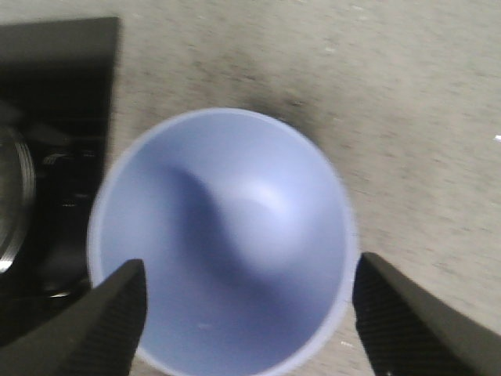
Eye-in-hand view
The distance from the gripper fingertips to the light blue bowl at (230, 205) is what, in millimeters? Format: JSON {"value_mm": 165}
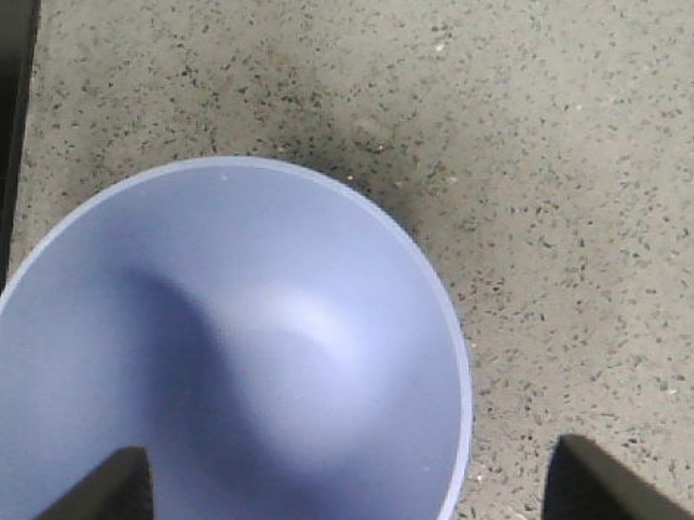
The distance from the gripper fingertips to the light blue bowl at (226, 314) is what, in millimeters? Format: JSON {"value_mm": 171}
